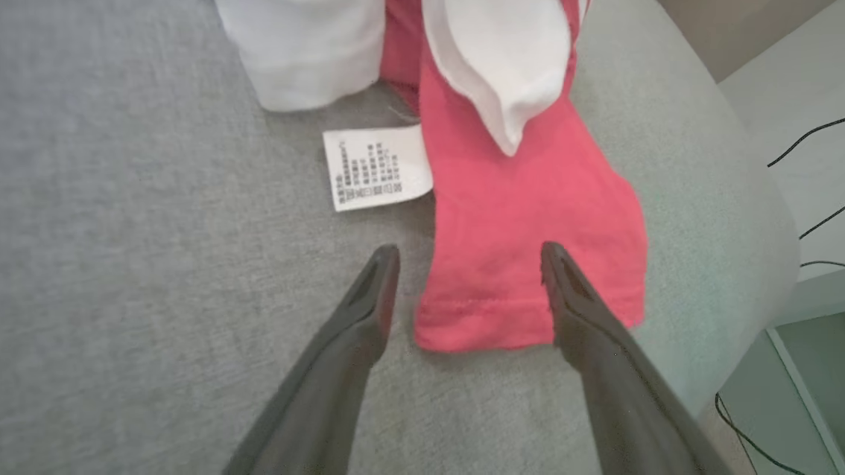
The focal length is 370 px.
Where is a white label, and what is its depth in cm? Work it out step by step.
Pixel: (377, 161)
Edge pixels: (329, 172), (427, 157)
Size in the image = √((427 - 329)² + (172 - 157)²) = 99 px
Real size ≈ 3.5 cm
Distance = focal length × real size / size in the image = 370 × 3.5 / 99 = 13.1 cm
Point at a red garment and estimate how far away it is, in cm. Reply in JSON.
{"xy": [493, 198], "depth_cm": 13.8}
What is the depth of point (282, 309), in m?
0.108
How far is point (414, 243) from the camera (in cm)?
14.0
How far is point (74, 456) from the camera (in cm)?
7.5
